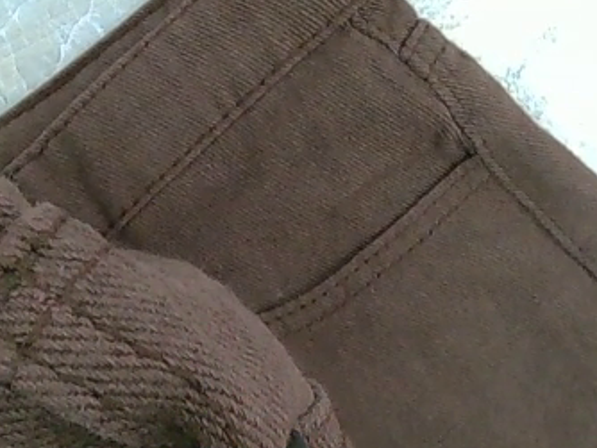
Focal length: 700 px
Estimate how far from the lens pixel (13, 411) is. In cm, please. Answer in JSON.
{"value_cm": 7.6}
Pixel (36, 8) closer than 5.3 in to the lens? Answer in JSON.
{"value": false}
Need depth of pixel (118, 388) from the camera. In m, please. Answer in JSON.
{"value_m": 0.076}
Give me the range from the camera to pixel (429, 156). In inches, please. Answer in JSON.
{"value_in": 7.7}
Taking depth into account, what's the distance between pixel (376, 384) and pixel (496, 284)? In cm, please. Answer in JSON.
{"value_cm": 4.3}
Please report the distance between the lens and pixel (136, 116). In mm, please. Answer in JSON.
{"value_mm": 184}
